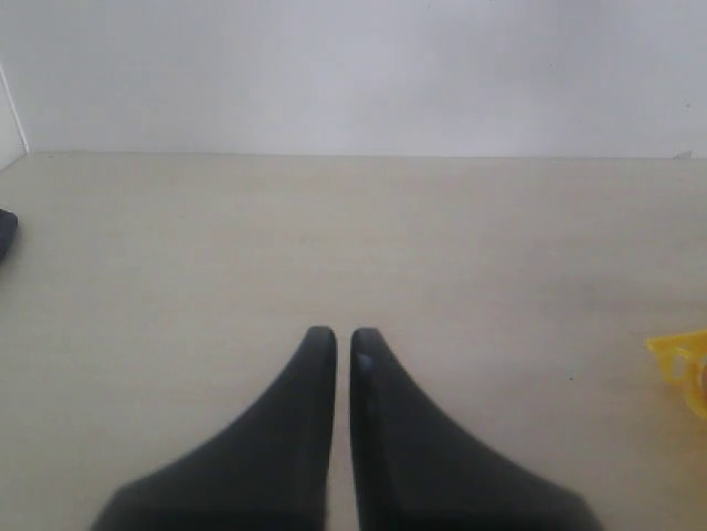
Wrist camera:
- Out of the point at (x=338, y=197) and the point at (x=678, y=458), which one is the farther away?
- The point at (x=338, y=197)
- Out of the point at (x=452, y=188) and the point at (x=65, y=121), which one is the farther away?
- The point at (x=65, y=121)
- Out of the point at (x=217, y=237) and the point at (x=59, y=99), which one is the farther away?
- The point at (x=59, y=99)
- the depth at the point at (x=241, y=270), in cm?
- 48.8 centimeters
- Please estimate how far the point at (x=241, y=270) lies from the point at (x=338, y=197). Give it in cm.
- 16.0 centimeters
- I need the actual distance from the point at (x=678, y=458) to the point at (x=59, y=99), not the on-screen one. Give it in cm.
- 73.7 centimeters
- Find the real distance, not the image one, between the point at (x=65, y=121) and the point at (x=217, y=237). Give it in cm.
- 32.8 centimeters
